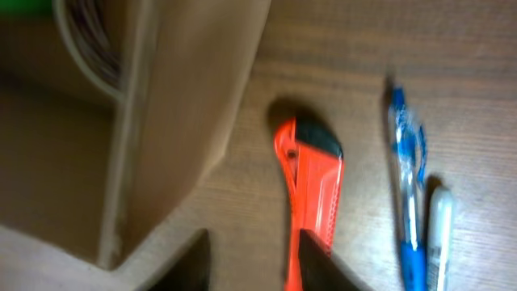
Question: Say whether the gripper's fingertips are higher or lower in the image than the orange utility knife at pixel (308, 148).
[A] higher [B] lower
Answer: [B]

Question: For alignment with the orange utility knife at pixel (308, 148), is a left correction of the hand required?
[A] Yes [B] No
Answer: [B]

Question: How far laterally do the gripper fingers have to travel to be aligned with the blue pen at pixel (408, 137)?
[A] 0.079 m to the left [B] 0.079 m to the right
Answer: [B]

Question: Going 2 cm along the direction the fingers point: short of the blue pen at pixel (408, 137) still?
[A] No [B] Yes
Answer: [B]

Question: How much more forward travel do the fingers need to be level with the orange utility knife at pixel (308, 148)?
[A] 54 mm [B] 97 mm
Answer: [A]

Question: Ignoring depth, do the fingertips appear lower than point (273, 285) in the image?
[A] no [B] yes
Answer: [A]

